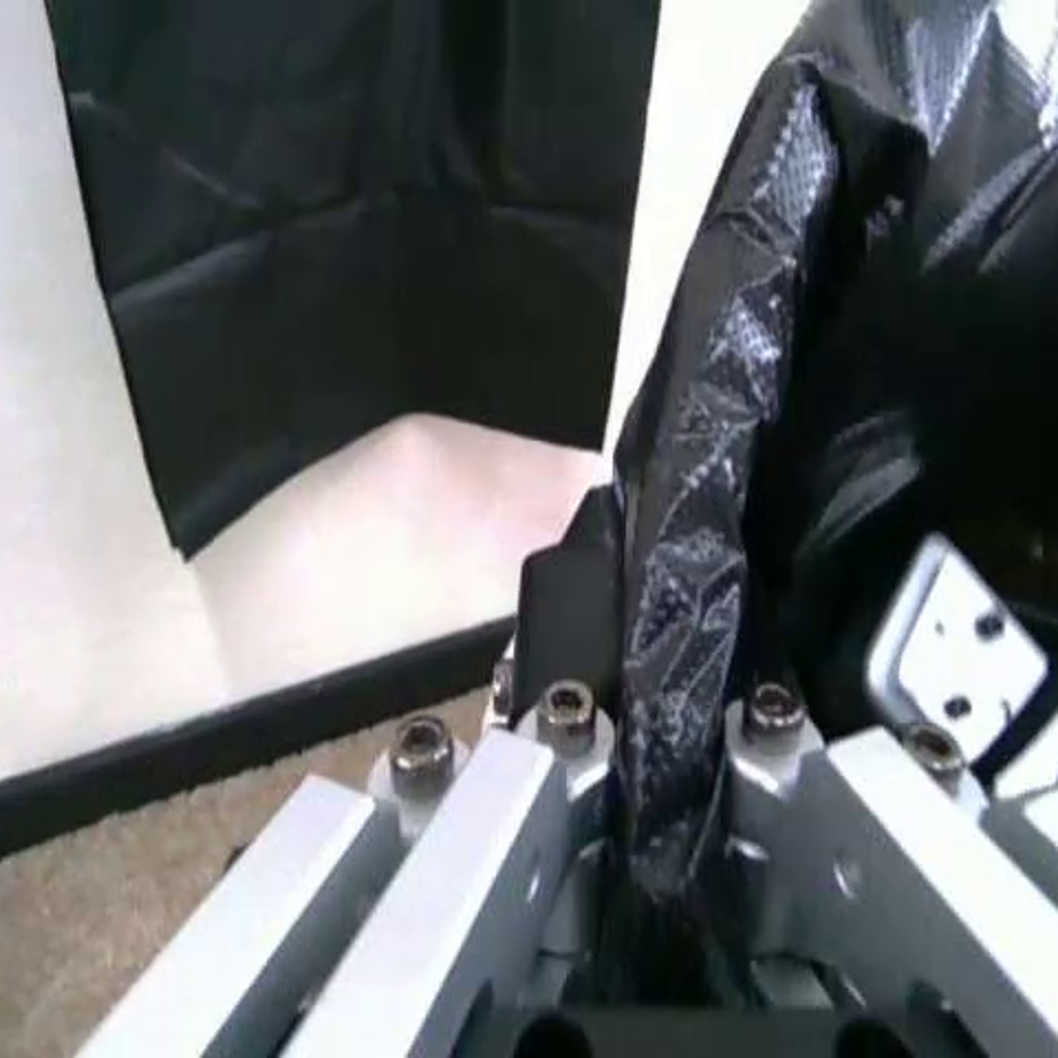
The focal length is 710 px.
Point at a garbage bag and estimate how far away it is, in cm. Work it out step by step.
Pixel: (362, 203)
Opposite edges: (100, 276), (622, 276)
Apparent size = 622 - 100 = 522 px
Physical size ≈ 27.2 cm
Distance = focal length · physical size / apparent size = 710 · 27.2 / 522 = 37.0 cm
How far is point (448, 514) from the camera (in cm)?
54.1
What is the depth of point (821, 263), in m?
0.113
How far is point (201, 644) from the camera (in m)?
0.495
